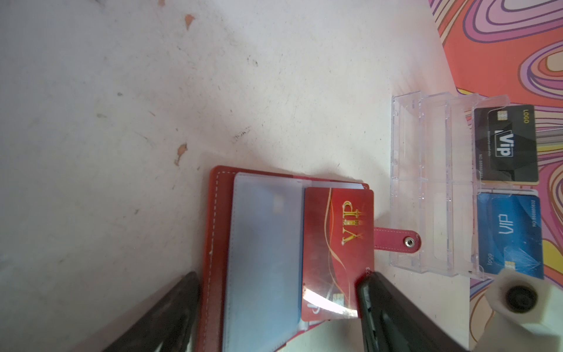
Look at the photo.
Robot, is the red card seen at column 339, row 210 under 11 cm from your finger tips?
yep
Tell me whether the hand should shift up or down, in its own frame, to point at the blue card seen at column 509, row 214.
For pointing at the blue card seen at column 509, row 214, the required vertical shift in the tool frame is down.
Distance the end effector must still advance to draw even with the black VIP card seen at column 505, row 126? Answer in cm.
Estimated 16.8 cm.
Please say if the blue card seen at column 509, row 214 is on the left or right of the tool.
Right for the blue card seen at column 509, row 214.
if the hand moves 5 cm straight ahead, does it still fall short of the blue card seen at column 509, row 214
yep
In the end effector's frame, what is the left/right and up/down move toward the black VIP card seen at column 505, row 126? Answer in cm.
Approximately 26.6 cm to the right and 2.9 cm up.
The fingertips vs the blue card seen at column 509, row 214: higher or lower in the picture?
The fingertips are lower in the picture.
